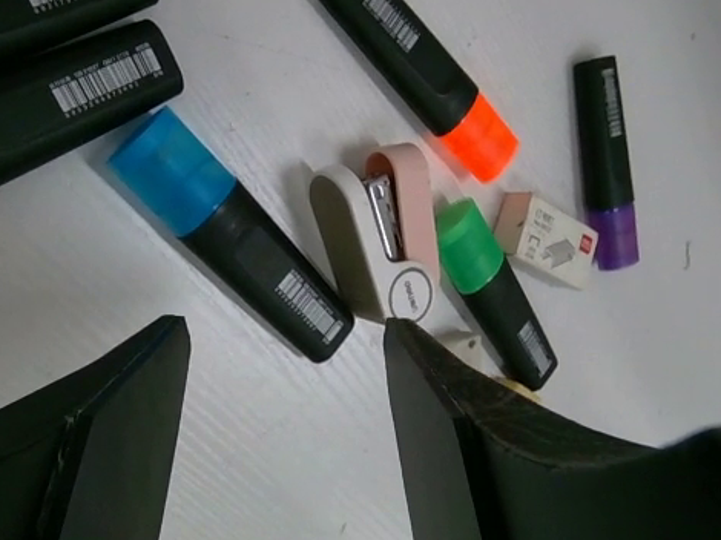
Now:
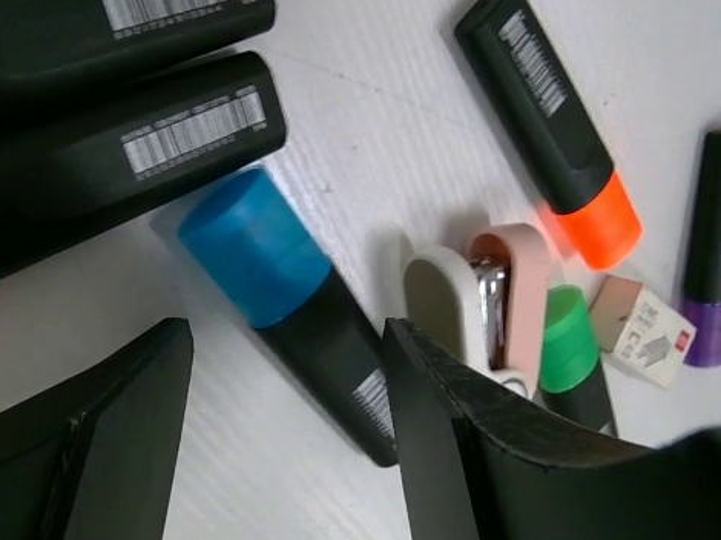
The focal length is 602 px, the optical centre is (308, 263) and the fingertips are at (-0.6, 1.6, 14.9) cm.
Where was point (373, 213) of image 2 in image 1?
[274, 145]
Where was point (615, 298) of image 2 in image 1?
[513, 210]
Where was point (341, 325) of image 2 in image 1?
[253, 231]
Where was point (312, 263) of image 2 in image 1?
[218, 178]
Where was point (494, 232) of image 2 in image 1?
[379, 150]
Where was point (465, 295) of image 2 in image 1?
[354, 197]
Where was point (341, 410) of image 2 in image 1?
[265, 305]
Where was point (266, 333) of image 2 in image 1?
[187, 240]
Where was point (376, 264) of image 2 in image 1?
[284, 188]
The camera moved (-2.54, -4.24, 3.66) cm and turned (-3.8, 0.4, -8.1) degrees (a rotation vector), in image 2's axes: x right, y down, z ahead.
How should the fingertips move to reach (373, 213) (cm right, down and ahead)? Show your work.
In image 1: (274, 145)
Lens distortion: small
Without the rotation = (274, 145) rotated by (3.8, -0.4, 8.1) degrees = (289, 99)
Shift in y = 99 − 213 = -114 px
Pixels from centre = 99 − 263 = -164 px
Depth = (focal length × move down − pixels from centre × move ahead) / shift = (602 × (-4.24) − (-164) × 3.66) / (-114) = (-2552.48 − (-600.24)) / (-114) = -1952.24 / (-114) = 17.1 cm
Right of the camera = (x − centre x) × depth / focal length = (373 − 308) × 17.1 / 602 = 1.8 cm
Down from the camera = (y − centre y) × depth / focal length = (213 − 263) × 17.1 / 602 = -1.4 cm
Offset = (right, down, depth) − fingertips = (1.8, -1.4, 17.1) − (-0.6, 1.6, 14.9) = (2.4, -3.0, 2.2) cm
Would the fingertips close on that exact spot? no
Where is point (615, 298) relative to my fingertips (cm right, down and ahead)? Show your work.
In image 1: (513, 210)
Lens distortion: small
Without the rotation = (513, 210) rotated by (3.8, -0.4, 8.1) degrees = (518, 199)
Shift in y = 199 − 298 = -99 px
Pixels from centre = 199 − 263 = -64 px
Depth = (focal length × move down − pixels from centre × move ahead) / shift = (602 × (-4.24) − (-64) × 3.66) / (-99) = (-2552.48 − (-234.24)) / (-99) = -2318.24 / (-99) = 23.4 cm
Right of the camera ≈ 12.1 cm
Down from the camera ≈ 1.4 cm
Offset = (right, down, depth) − fingertips = (12.1, 1.4, 23.4) − (-0.6, 1.6, 14.9) = (12.7, -0.2, 8.5) cm
Would the fingertips close on that exact spot? no
